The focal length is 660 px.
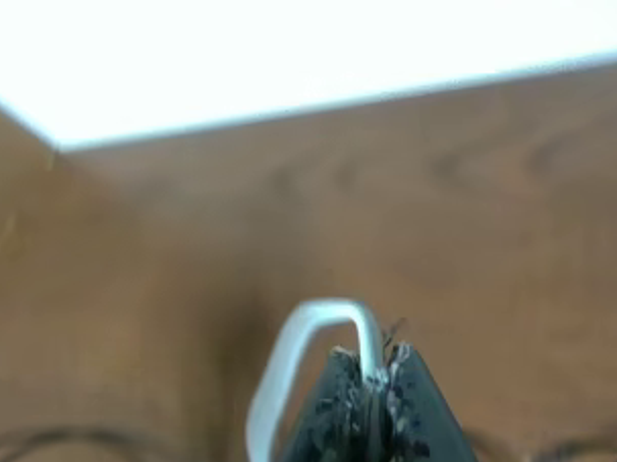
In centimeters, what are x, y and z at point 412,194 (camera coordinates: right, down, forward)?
(9.6, -3.4, 60.1)

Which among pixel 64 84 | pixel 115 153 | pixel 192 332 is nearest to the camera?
pixel 192 332

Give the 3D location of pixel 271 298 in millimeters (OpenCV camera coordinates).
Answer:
(-33, 62, 639)

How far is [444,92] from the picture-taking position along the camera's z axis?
642mm

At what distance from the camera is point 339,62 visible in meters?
0.666

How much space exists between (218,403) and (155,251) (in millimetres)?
240

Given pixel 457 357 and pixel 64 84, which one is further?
pixel 64 84

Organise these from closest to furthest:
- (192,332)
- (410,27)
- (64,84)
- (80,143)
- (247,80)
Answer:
(410,27) < (192,332) < (247,80) < (64,84) < (80,143)

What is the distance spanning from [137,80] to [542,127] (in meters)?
0.510

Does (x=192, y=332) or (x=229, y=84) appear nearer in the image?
(x=192, y=332)

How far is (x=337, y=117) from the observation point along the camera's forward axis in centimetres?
71.8

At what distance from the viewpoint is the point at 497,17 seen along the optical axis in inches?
21.31

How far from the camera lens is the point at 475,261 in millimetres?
526

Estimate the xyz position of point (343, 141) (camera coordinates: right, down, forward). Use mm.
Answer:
(38, -95, 693)

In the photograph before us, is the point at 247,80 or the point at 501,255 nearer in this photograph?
the point at 501,255

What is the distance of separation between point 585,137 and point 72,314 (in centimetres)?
61.3

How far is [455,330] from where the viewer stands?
50.7 centimetres

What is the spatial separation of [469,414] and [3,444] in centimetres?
54.5

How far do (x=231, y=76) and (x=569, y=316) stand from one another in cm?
46.5

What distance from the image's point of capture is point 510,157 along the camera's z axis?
1.821 ft

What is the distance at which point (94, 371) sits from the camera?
73.8 cm

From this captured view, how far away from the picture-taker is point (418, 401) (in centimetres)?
7.6

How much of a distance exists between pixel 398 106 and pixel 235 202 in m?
0.211
